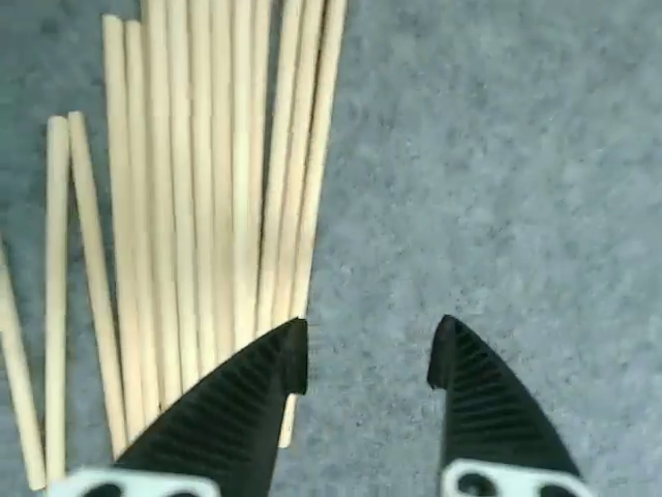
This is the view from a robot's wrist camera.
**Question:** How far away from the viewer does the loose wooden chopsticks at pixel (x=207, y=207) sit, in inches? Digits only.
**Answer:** 6.3

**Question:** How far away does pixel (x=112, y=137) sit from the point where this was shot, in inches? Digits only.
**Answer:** 6.1

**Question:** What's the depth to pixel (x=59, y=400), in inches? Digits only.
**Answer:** 6.5

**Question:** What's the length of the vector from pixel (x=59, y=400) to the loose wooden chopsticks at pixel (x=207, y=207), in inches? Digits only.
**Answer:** 3.4

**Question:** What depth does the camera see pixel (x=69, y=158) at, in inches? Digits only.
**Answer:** 6.1

